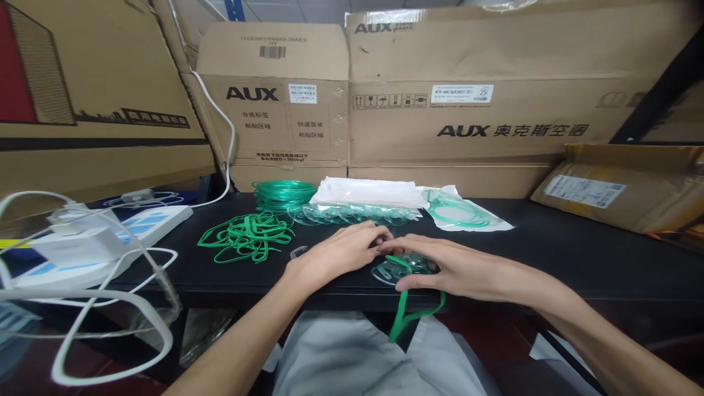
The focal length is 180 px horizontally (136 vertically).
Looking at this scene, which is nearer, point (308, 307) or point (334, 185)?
point (308, 307)

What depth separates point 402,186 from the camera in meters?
0.51

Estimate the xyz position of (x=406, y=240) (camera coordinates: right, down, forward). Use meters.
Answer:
(0.065, 0.071, 0.225)

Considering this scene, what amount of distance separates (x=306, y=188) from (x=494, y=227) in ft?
1.52

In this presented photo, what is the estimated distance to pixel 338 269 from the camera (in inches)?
7.64

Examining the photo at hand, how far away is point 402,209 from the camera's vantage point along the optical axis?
1.201 feet

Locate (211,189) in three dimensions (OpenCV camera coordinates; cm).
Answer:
(-43.5, -3.5, 52.9)

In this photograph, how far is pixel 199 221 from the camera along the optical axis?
408mm

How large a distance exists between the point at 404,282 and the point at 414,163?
1.386 ft

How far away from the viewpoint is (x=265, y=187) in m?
0.44

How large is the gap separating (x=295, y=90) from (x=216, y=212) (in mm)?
467

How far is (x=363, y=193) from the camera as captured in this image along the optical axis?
44.9cm

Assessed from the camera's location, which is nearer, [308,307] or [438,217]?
[308,307]

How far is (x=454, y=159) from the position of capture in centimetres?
50.5

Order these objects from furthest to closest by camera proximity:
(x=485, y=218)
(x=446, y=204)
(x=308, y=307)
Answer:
(x=446, y=204), (x=485, y=218), (x=308, y=307)

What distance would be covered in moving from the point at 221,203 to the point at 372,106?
1.815 ft

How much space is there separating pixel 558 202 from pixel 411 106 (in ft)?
1.78

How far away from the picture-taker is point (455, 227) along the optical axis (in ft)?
1.16

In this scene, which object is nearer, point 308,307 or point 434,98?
point 308,307

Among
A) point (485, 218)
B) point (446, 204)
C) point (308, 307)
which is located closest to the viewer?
point (308, 307)

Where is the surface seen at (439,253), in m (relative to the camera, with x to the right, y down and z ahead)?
(0.091, 0.079, 0.189)

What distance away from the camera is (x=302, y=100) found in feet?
1.42

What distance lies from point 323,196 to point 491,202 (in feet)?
1.96
